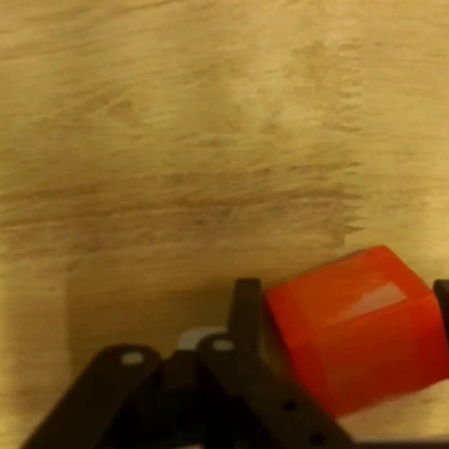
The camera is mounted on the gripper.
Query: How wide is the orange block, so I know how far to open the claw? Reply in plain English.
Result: The estimated width of the orange block is 3.9cm.
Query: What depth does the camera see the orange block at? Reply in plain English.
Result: The orange block lies at roughly 13.9cm from the camera.
